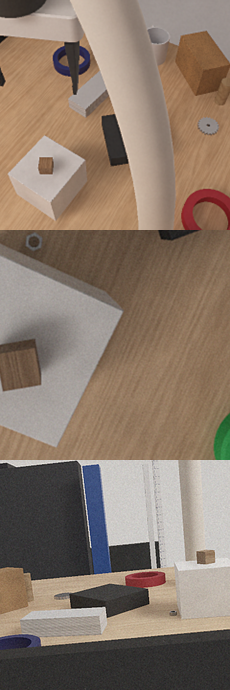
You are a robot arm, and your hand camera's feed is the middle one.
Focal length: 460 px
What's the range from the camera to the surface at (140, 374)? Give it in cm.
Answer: Close to 41.7 cm.
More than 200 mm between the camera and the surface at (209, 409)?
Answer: yes
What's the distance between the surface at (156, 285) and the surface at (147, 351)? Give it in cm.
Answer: The distance is about 5.8 cm.
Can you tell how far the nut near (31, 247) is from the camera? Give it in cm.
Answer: Maybe 36.7 cm.
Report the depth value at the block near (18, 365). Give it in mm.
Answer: Depth: 279 mm.
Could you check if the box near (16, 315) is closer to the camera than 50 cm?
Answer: yes
